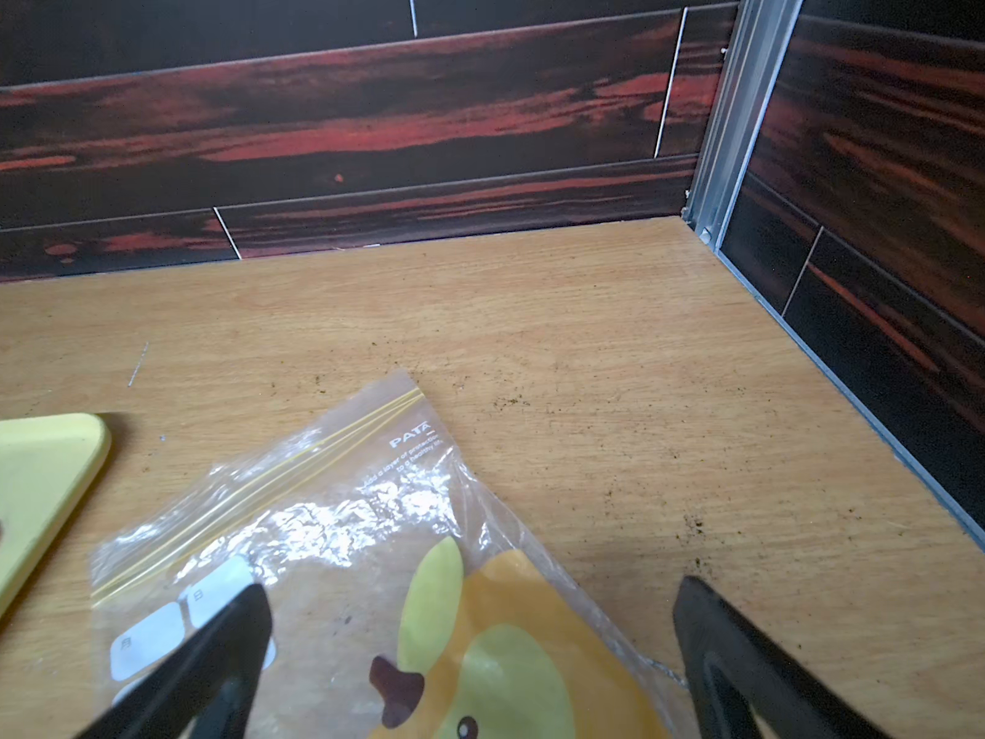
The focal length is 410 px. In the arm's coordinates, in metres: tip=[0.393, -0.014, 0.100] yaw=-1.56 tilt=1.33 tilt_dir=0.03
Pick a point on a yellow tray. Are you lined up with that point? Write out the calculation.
Yellow tray: pixel (35, 460)
Spot straight below the gripper: (484, 707)
Offset right in the image ≈ -0.271 m
Offset up in the image ≈ 0.114 m
Image right, in the arm's axes = (cos(yaw), sin(yaw)) = (cos(-1.56), sin(-1.56)) = (0.011, -1.000)
Image up, in the arm's axes = (-sin(yaw), cos(yaw)) = (1.000, 0.011)
Move = offset right × image right + offset up × image up = -0.271 × (0.011, -1.000) + 0.114 × (1.000, 0.011) = (0.111, 0.272) m
Goal = tip + move = (0.393, -0.014) + (0.111, 0.272) = (0.504, 0.258) m
Distance to move = √(0.111² + 0.272²) = 0.294 m
Lined up (within 0.02 m)? 0.294 ≥ 0.02, so no
